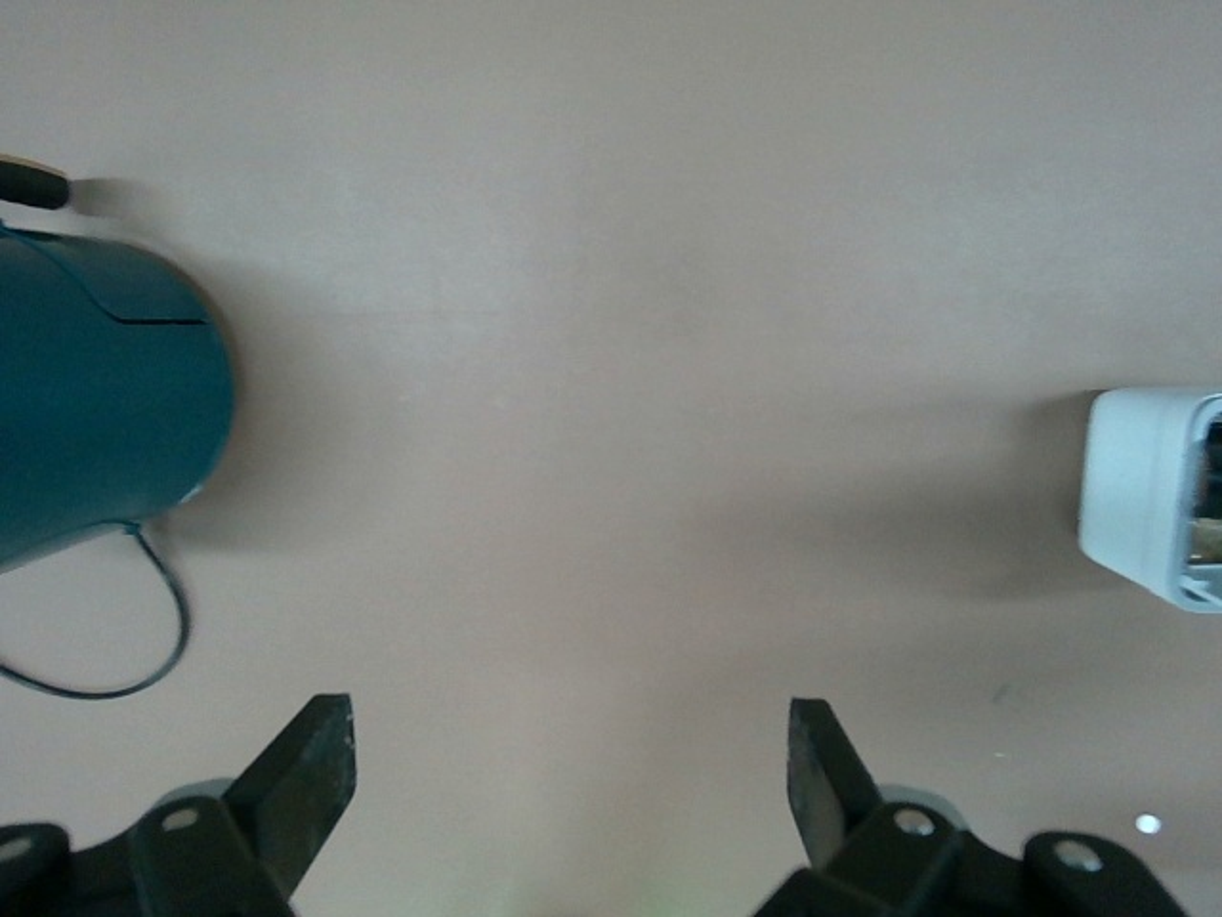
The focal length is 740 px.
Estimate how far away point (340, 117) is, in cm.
56.6
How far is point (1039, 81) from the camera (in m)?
0.551
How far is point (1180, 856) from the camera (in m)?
0.664
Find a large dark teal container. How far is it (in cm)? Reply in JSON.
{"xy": [117, 383], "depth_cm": 46.7}
